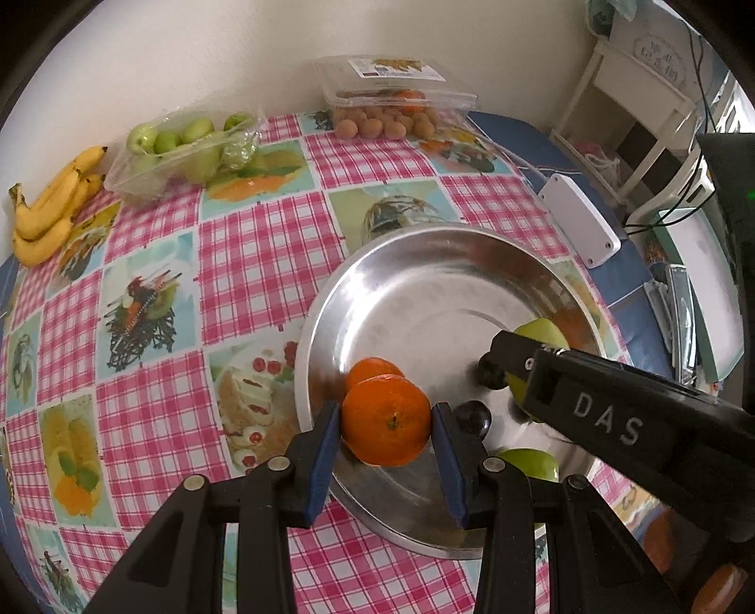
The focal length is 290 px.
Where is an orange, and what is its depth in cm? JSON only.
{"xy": [385, 425], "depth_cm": 10.4}
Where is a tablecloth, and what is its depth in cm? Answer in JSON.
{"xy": [264, 246], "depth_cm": 21.3}
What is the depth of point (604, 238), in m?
0.230
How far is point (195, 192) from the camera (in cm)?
22.6
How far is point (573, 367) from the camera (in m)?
0.057
